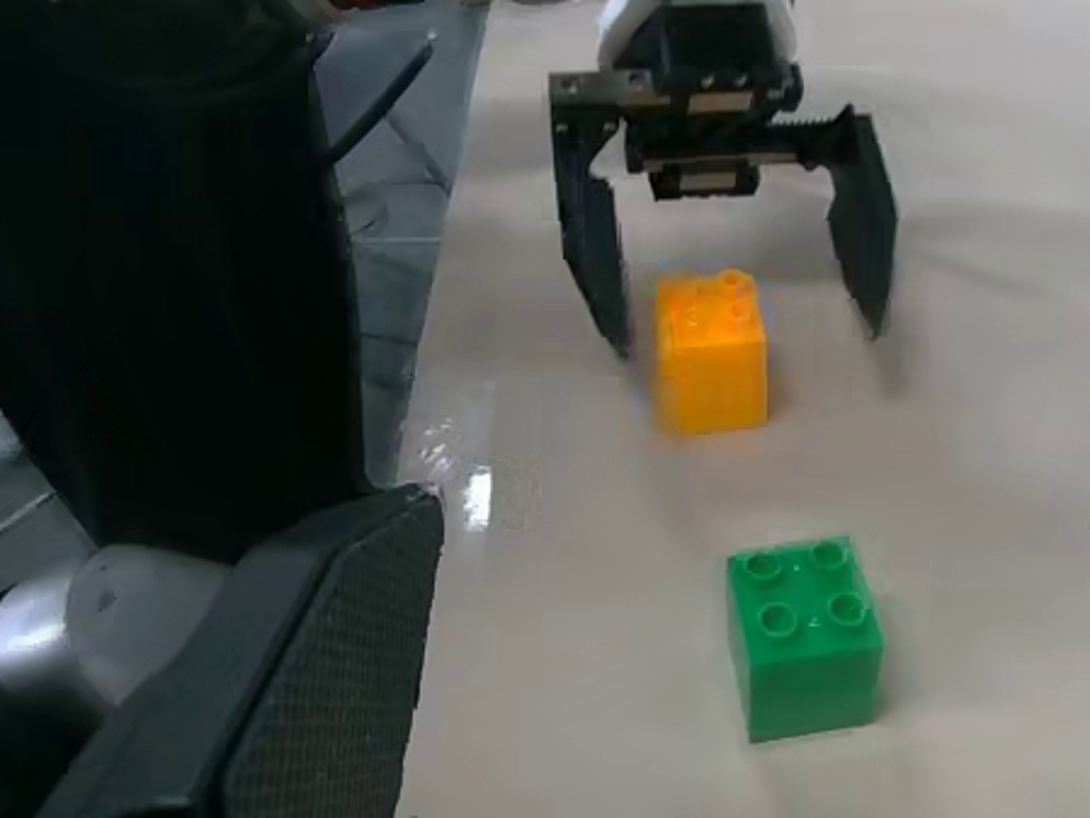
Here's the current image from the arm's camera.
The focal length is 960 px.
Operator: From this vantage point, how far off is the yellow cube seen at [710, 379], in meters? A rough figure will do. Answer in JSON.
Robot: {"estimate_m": 0.27}
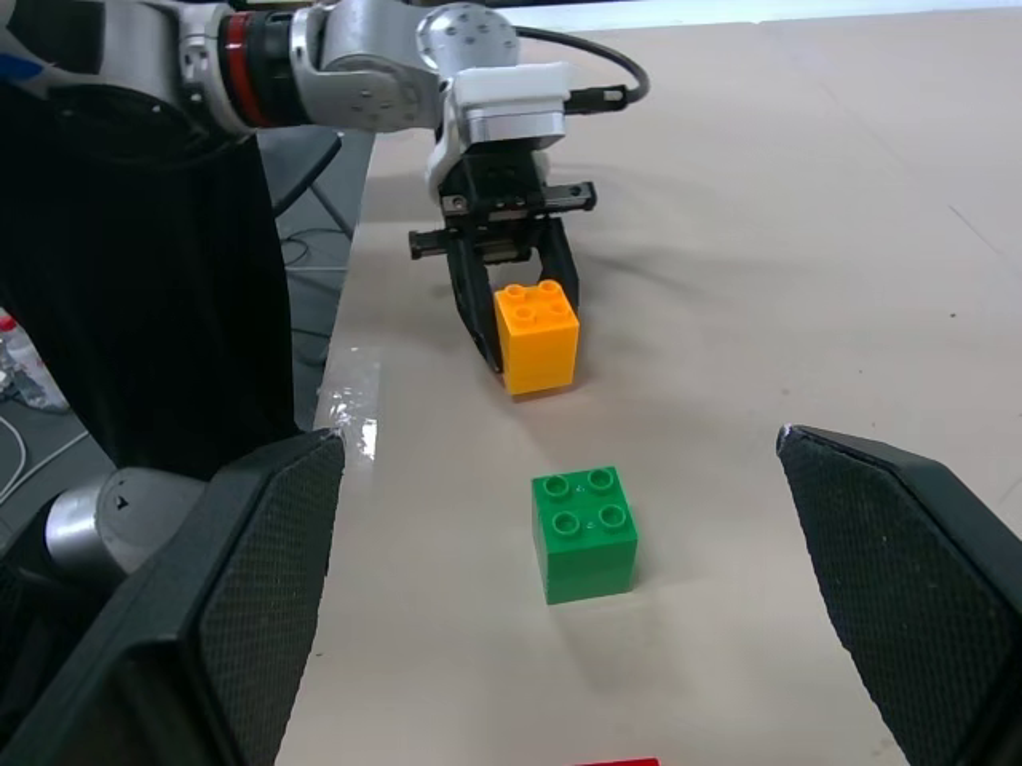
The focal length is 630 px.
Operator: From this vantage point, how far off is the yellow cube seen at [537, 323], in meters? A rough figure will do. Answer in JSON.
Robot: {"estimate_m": 0.26}
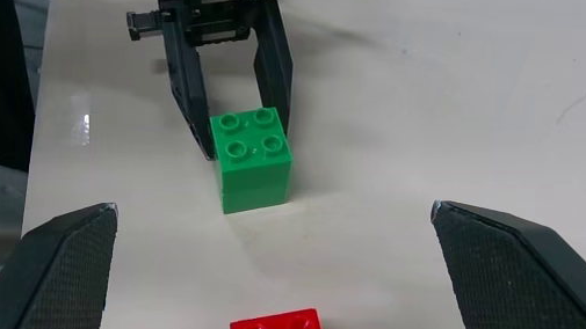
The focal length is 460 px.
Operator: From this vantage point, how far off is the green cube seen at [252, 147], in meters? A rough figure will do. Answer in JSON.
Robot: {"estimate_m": 0.19}
